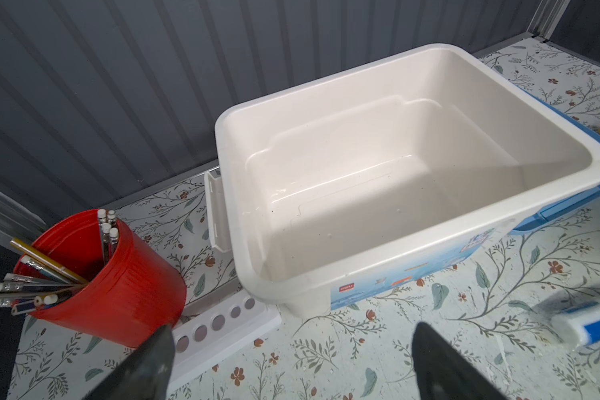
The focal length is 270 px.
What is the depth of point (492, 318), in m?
0.32
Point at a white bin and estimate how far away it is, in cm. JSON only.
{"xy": [386, 165], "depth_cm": 46.1}
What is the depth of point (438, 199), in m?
0.41
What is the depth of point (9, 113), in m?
0.38
